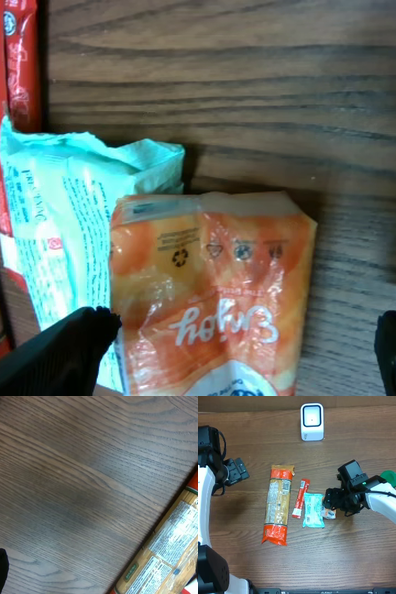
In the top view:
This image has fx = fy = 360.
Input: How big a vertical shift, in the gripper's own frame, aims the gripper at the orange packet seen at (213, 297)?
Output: Target offset 6 millimetres up.
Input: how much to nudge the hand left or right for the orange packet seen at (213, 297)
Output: Maybe 8 millimetres to the left.
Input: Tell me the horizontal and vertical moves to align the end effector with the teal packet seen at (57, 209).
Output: About 64 millimetres to the left and 16 millimetres up.
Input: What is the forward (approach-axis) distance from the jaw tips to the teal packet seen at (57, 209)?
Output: About 38 millimetres.
